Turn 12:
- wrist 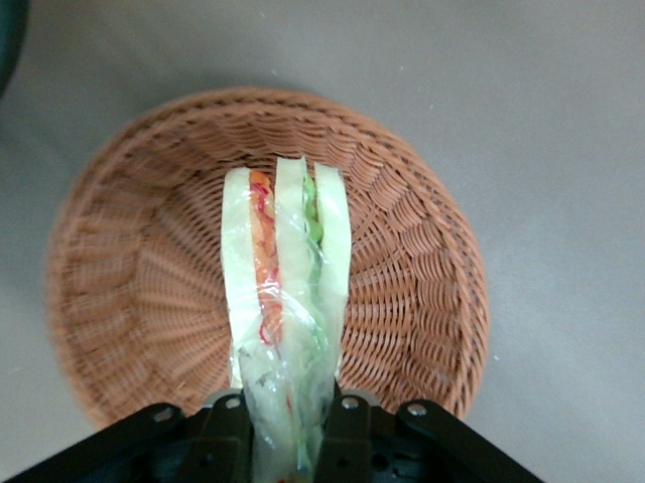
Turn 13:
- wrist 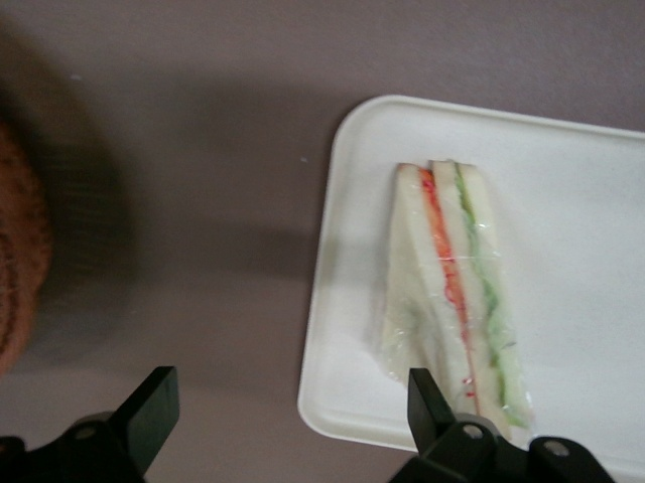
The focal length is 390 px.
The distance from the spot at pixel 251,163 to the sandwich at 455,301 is 15.0 cm.
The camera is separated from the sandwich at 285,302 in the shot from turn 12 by 12.8 cm.
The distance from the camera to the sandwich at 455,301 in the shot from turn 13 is 20.7 cm.
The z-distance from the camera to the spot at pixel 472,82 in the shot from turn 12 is 26.4 cm.
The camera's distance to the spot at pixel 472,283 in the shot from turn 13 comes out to 21.0 cm.
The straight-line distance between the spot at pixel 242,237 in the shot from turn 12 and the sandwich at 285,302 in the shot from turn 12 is 2.8 cm.
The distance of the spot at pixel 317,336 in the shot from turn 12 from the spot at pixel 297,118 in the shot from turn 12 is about 14.8 cm.
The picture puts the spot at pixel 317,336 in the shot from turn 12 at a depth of 12.7 cm.
